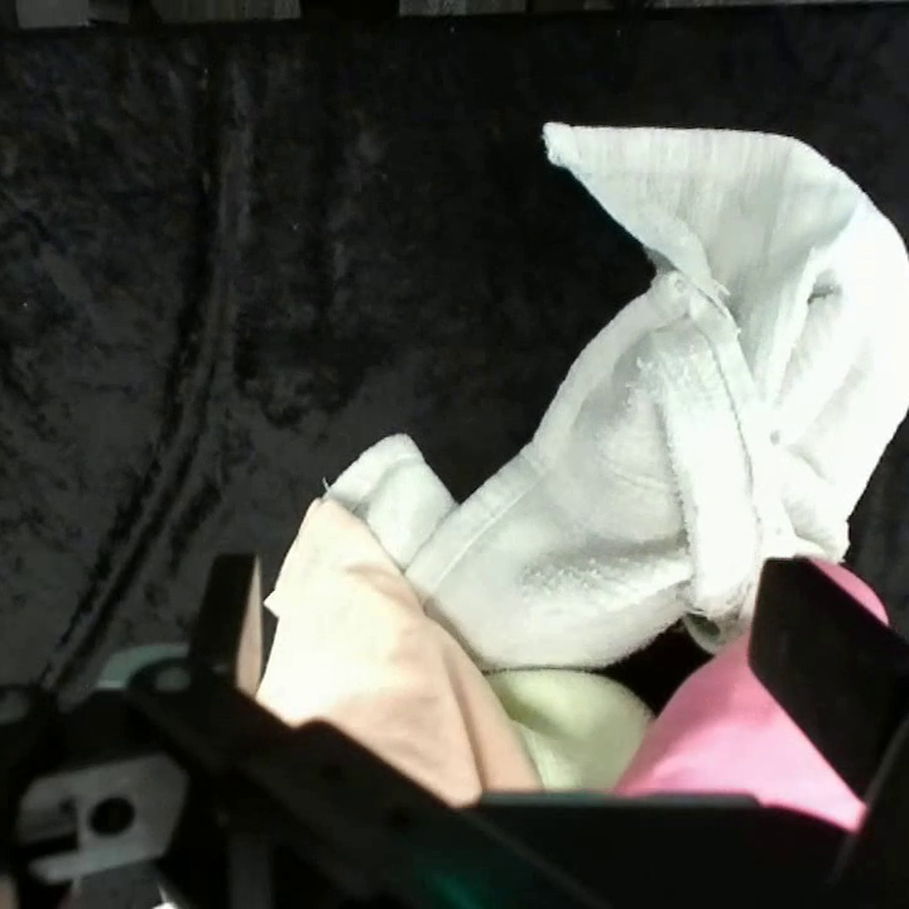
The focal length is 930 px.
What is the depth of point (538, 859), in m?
0.08
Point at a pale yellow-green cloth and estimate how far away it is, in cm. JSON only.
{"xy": [571, 720], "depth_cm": 37.0}
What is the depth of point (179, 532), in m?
0.41
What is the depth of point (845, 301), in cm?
35.0
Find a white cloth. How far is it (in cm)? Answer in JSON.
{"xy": [721, 354], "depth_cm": 32.3}
